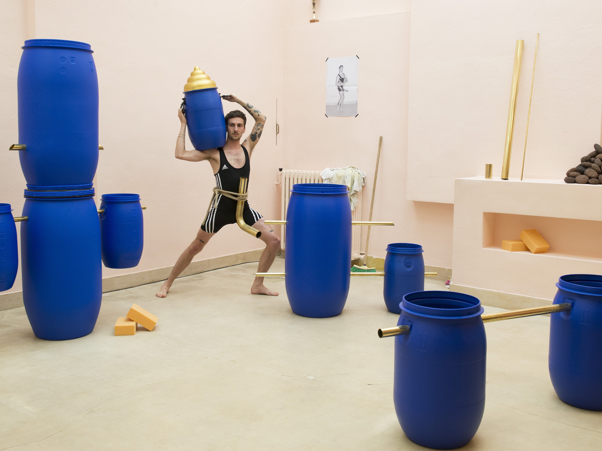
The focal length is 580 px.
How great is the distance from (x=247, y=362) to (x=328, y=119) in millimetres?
3369

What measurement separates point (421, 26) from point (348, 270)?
7.87ft

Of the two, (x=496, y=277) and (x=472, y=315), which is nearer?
(x=472, y=315)

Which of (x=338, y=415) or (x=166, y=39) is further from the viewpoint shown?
(x=166, y=39)

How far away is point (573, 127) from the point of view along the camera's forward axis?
4.32 m

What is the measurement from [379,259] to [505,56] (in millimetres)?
2169

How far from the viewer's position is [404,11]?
5289 millimetres

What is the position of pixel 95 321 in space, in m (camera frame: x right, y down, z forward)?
(-1.26, 0.59, 3.54)

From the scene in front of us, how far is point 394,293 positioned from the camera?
3.98 m

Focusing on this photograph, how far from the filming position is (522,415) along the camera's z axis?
247cm

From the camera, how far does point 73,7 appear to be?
4.25 meters

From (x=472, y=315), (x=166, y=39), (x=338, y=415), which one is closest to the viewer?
(x=472, y=315)

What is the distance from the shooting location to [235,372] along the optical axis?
2929 mm

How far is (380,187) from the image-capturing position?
5.57 m

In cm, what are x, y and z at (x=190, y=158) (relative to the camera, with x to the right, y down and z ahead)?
(-83, -50, 434)

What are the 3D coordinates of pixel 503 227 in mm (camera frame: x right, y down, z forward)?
(1630, 19, 4626)

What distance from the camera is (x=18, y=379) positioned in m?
2.84

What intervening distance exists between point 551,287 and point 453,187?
127 centimetres

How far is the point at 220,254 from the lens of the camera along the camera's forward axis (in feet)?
18.7

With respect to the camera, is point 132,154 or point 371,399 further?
point 132,154

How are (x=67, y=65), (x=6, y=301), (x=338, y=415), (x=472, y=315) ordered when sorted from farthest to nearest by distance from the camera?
(x=6, y=301), (x=67, y=65), (x=338, y=415), (x=472, y=315)

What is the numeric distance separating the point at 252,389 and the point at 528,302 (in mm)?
2364

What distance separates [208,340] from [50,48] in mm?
1893
